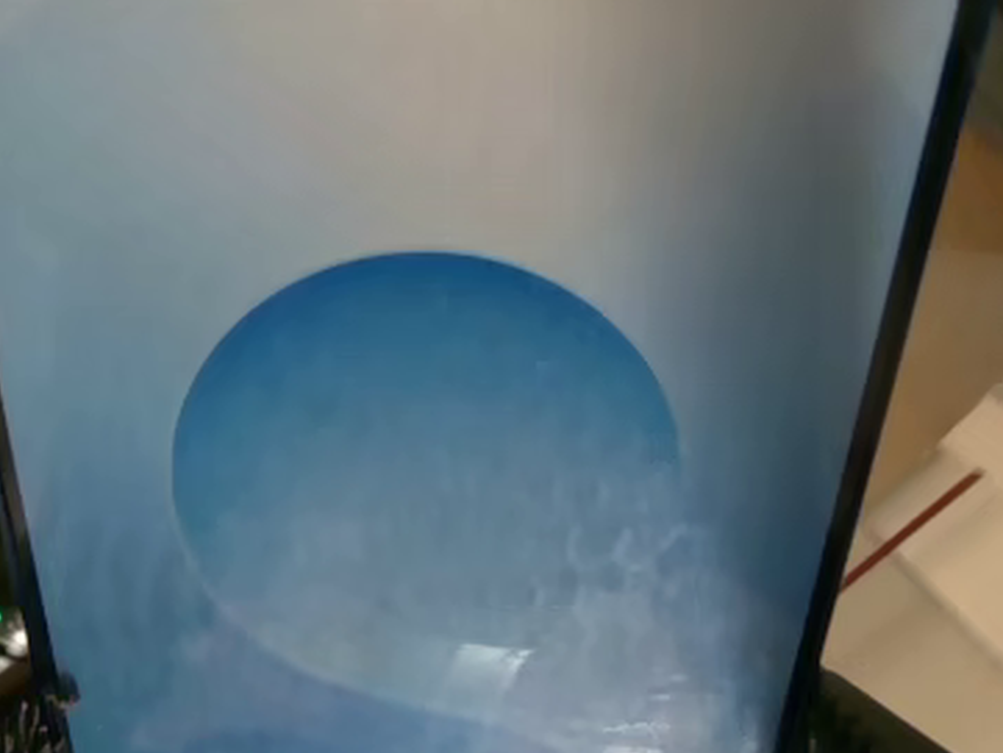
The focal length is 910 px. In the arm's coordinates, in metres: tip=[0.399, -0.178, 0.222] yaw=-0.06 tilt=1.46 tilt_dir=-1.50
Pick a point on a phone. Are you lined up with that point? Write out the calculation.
Phone: at (440, 181)
Spot straight below the gripper: (422, 714)
Error right in the picture ≈ 0.043 m
Error up in the picture ≈ 0.011 m
Picture right, in the arm's axes = (cos(yaw), sin(yaw)) = (cos(-0.06), sin(-0.06)) = (0.998, -0.060)
Picture up, in the arm's axes = (-sin(yaw), cos(yaw)) = (0.060, 0.998)
Move = error right × picture right + error up × picture up = 0.043 × (0.998, -0.060) + 0.011 × (0.060, 0.998) = (0.044, 0.008) m
Target = tip + move = (0.399, -0.178) + (0.044, 0.008) = (0.443, -0.170) m
Distance to move = √(0.044² + 0.008²) = 0.045 m
Lined up (within 0.02 m)? 0.045 ≥ 0.02, so no
